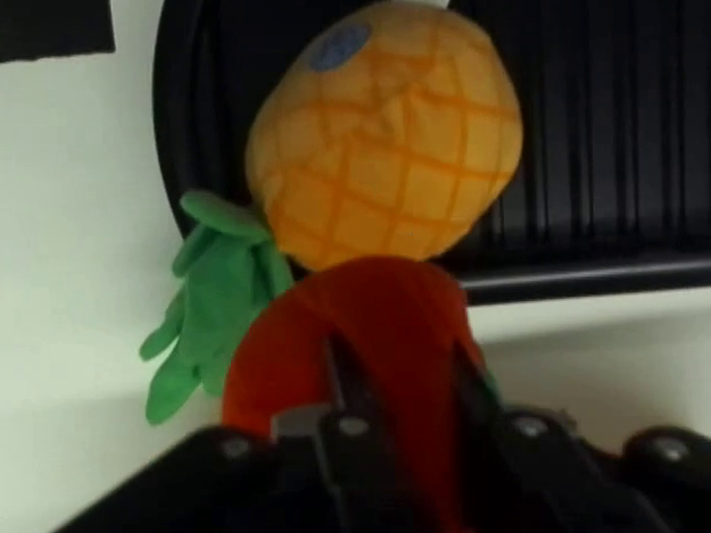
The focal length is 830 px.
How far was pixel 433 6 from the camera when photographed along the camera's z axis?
29.4 cm

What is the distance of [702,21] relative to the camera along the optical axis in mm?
336

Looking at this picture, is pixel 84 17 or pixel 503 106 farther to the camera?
pixel 84 17

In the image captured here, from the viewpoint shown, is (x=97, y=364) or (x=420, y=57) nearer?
(x=420, y=57)

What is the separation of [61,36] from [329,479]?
283 millimetres

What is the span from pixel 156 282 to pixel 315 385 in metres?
0.220

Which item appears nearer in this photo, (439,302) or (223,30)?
(439,302)

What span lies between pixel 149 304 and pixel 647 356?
21.0 cm

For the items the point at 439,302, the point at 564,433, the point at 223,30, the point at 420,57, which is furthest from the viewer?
the point at 223,30

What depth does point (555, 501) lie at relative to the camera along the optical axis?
10.4cm

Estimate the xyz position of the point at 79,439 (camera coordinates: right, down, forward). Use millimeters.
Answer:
(-125, 78, 363)

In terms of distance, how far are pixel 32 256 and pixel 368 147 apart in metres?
0.168

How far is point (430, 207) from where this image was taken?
11.09 inches

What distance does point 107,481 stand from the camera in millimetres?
367

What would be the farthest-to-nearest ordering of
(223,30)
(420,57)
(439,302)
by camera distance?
(223,30)
(420,57)
(439,302)

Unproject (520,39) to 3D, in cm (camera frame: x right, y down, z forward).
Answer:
(6.2, -8.7, 33.3)

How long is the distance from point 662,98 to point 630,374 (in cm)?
11.2

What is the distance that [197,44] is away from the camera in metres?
0.317

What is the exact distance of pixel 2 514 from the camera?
367 millimetres

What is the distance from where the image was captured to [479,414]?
137 millimetres

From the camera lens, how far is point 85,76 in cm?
33.8

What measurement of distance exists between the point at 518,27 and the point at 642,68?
0.049 meters

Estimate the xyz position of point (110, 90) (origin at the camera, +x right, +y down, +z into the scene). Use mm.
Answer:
(-102, -74, 339)
